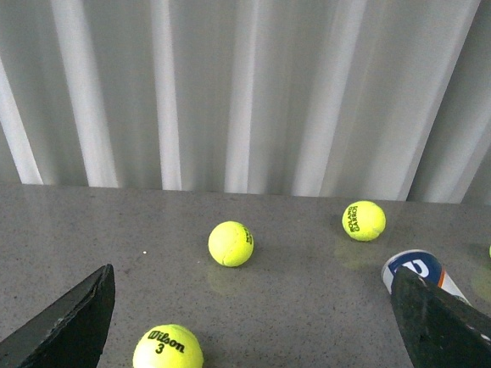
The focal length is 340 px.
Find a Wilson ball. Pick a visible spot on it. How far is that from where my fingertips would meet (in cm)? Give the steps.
Where the fingertips would meet: pixel (248, 279), depth ≈ 10.2 cm
Wilson ball: pixel (167, 361), depth ≈ 30.9 cm
Forward = object depth − fingertip depth = 30.9 − 10.2 = 20.7 cm
Right of the fingertips ≈ -5.6 cm
Down from the fingertips ≈ 11.9 cm
Straight-line distance = √(forward² + right² + down²) = √(20.7² + (-5.6)² + 11.9²) = 24.5 cm
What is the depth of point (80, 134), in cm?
65.3
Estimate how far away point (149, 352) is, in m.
0.313
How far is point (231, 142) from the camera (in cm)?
66.0
